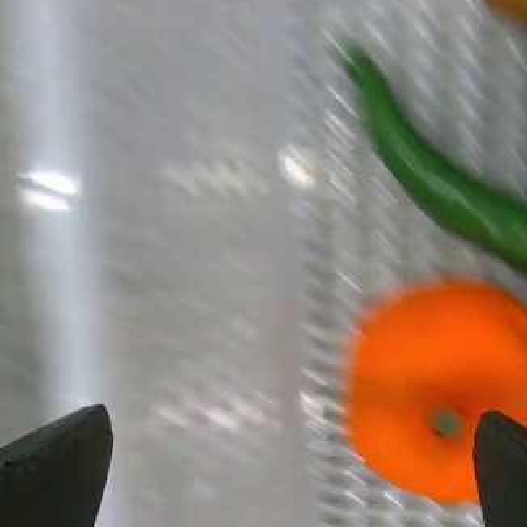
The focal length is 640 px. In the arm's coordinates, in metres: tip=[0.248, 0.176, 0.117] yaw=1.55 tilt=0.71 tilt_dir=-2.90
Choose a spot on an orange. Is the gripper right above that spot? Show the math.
Orange: at (450, 351)
Spot straight below the gripper: (336, 369)
Error right in the image: about 0.036 m
Error up in the image: about 0.009 m
Image right, in the arm's axes = (cos(yaw), sin(yaw)) = (cos(1.55), sin(1.55)) = (0.021, 1.000)
Image up, in the arm's axes = (-sin(yaw), cos(yaw)) = (-1.000, 0.021)
Move = error right * image right + error up * image up = 0.036 * (0.021, 1.000) + 0.009 * (-1.000, 0.021) = (-0.008, 0.036) m
Goal = tip + move = (0.248, 0.176) + (-0.008, 0.036) = (0.240, 0.212) m
Distance to move = sqrt((-0.008)^2 + 0.036^2) = 0.037 m
Lined up (within 0.02 m)? 0.037 >= 0.02, so no
